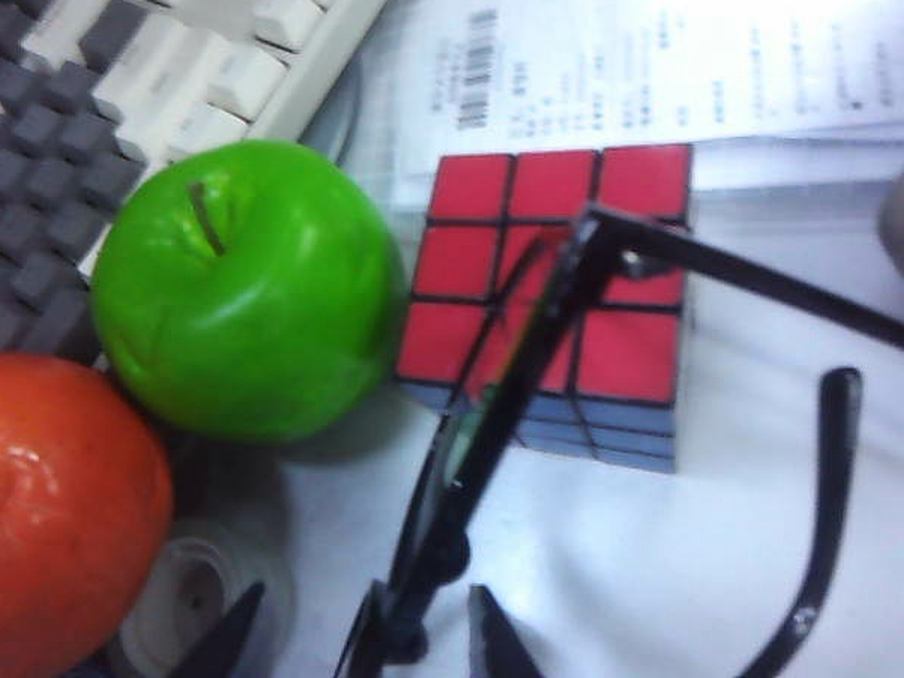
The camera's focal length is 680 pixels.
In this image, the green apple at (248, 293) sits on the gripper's left.
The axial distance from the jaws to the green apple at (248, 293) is 7.3 centimeters.
